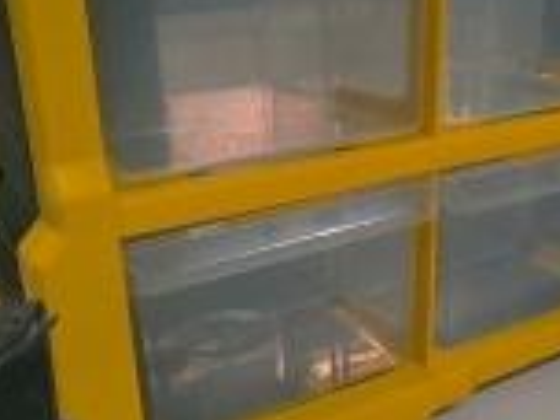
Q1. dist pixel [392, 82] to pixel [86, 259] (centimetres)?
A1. The straight-line distance between pixel [392, 82] and pixel [86, 259] is 11.9 cm.

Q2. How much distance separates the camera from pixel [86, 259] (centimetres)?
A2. The depth of pixel [86, 259] is 22.6 cm.

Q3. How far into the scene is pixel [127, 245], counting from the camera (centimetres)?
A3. The camera is separated from pixel [127, 245] by 23.9 cm.

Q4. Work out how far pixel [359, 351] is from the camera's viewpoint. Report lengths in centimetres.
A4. Seen from the camera, pixel [359, 351] lies at a depth of 30.9 cm.

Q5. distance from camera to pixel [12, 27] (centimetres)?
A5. As far as I can tell, pixel [12, 27] is 21.4 cm from the camera.

